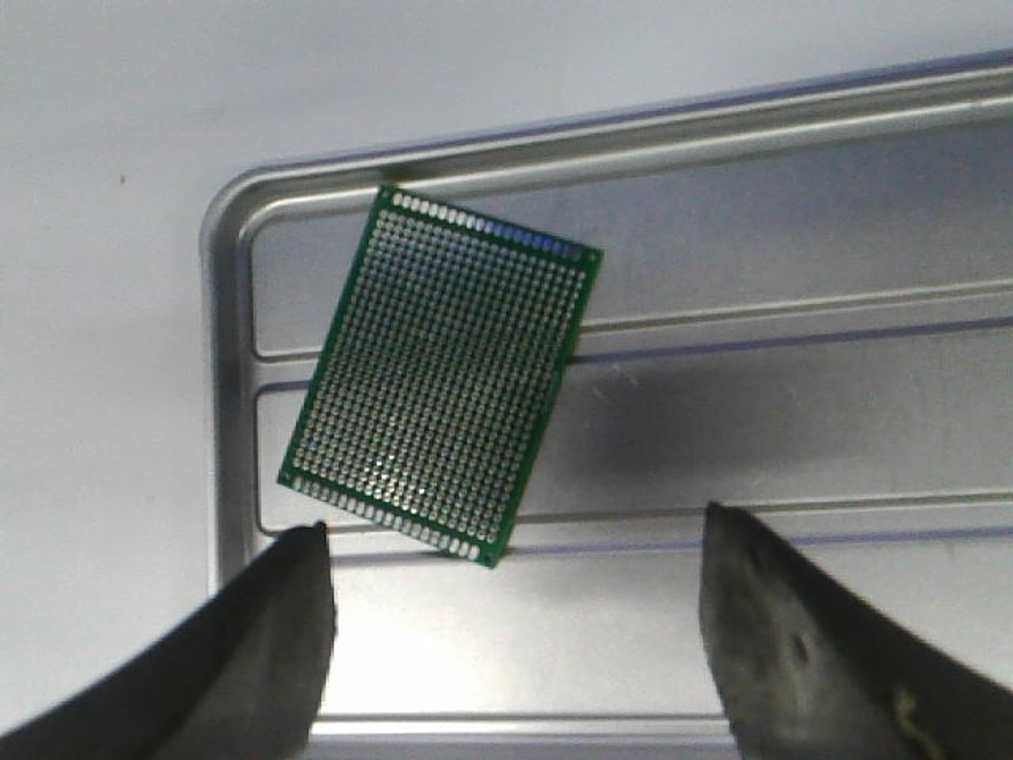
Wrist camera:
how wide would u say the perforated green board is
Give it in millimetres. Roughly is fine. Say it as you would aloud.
Fifty-nine millimetres.
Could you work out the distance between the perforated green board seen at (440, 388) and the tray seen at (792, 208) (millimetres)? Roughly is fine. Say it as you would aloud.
Ninety millimetres.
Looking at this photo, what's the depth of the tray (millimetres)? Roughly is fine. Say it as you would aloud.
One hundred seventy-three millimetres.
